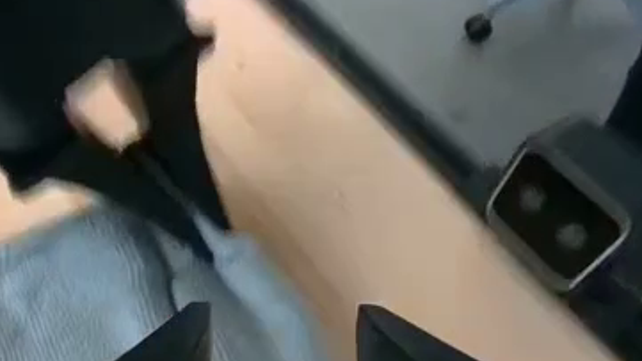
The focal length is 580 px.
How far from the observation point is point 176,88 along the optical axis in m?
0.18

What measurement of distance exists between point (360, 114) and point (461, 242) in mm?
75

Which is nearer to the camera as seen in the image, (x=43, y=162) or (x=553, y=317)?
(x=43, y=162)

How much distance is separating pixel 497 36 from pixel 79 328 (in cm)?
135.9

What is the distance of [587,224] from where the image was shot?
204 mm

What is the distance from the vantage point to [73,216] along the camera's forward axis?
9.03 inches

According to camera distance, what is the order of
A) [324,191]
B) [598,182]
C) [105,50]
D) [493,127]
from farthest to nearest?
[493,127] > [324,191] > [598,182] > [105,50]

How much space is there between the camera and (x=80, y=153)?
0.17 m

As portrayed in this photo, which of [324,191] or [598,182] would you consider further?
[324,191]

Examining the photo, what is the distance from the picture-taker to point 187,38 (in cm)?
17.2

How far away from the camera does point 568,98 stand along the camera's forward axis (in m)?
1.32

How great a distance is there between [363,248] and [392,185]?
33mm

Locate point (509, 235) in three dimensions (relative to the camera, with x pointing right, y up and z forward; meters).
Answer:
(0.071, -0.022, 0.231)

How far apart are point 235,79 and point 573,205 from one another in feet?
0.51

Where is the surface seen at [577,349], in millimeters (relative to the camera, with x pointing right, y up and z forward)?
(92, -62, 220)

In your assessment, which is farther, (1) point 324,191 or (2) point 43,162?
(1) point 324,191

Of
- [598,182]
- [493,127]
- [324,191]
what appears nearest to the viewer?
[598,182]

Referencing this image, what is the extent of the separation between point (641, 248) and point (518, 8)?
137.3 centimetres

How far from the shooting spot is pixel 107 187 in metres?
0.18

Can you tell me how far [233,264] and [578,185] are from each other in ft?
0.40

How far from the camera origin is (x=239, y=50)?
0.29 m

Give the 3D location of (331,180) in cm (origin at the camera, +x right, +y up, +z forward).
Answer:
(0.4, 0.0, 25.2)

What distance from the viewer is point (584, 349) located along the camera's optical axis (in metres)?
0.22
